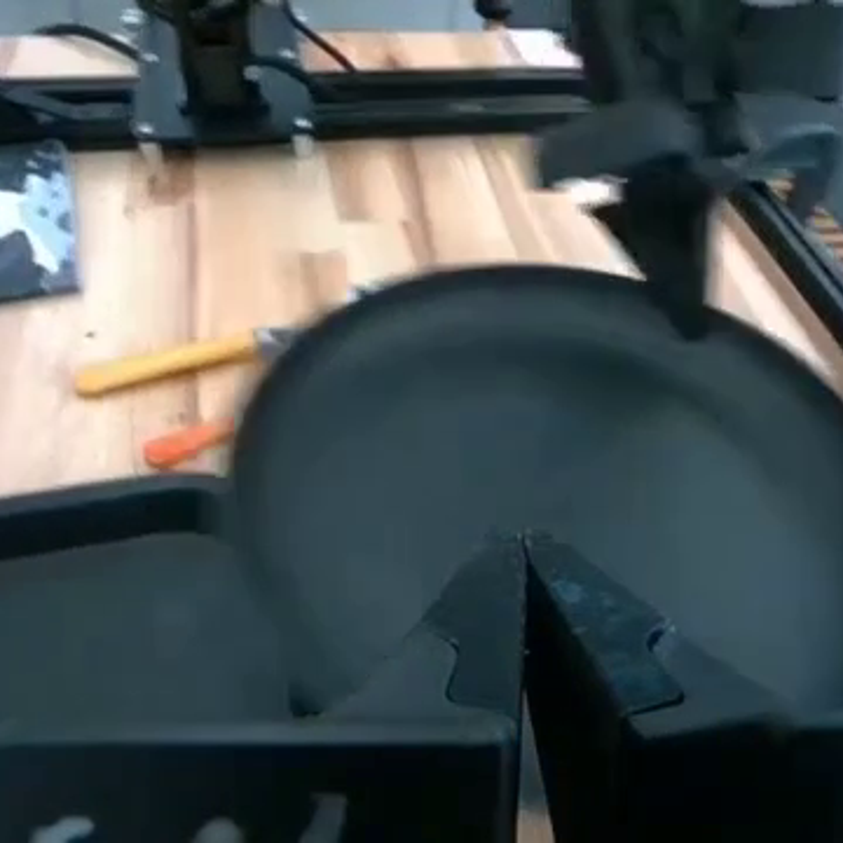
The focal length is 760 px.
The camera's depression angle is 51°.
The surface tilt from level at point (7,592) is 2°.
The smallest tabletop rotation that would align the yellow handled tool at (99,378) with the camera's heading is 62°.
